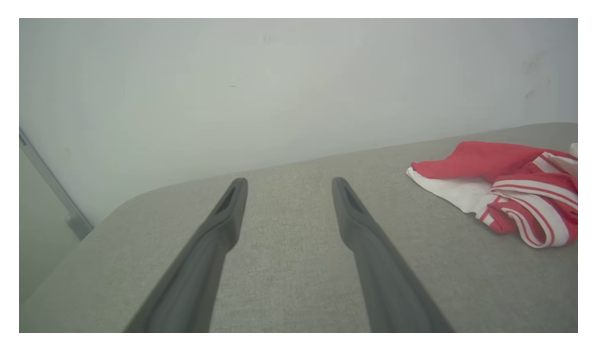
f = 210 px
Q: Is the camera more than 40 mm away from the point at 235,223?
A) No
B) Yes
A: B) Yes
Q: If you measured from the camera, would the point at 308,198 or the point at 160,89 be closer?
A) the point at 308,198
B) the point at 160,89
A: A) the point at 308,198
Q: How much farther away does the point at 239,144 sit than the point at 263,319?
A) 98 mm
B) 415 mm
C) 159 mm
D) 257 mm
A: B) 415 mm
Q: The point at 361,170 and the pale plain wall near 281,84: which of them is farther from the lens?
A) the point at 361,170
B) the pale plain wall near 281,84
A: B) the pale plain wall near 281,84
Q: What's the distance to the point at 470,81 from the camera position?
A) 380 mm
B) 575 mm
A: B) 575 mm
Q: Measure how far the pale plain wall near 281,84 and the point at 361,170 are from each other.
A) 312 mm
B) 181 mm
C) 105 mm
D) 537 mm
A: A) 312 mm
